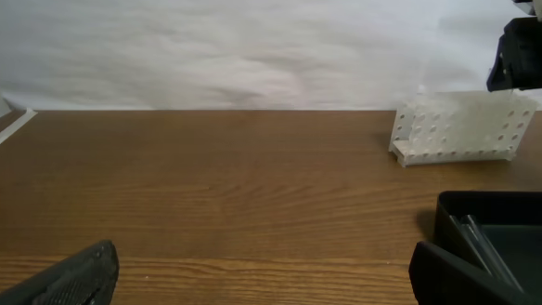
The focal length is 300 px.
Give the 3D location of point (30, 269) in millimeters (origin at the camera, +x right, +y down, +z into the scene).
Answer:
(-244, 118, 296)

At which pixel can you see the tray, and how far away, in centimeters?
(454, 208), 34.0 centimeters

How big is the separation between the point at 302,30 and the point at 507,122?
360 millimetres

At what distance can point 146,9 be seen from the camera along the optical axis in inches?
21.84

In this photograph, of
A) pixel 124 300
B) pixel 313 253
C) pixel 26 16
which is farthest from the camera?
pixel 26 16

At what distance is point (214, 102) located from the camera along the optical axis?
0.64 meters

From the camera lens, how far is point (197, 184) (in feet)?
1.38

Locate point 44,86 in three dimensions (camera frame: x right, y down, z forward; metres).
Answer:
(-0.495, -0.143, 0.633)

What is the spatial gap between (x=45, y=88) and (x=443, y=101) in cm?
76.8

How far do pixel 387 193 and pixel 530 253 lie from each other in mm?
150

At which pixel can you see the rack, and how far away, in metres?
[461, 128], 0.432 metres

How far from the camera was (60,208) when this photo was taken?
37.4 centimetres

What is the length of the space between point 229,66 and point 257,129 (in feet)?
0.49

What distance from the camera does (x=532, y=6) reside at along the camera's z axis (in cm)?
34.3

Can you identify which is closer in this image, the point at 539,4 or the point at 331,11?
the point at 539,4

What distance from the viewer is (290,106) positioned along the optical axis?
0.64m

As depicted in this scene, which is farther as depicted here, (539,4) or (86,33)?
(86,33)

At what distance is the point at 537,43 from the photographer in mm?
317

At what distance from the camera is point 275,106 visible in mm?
643
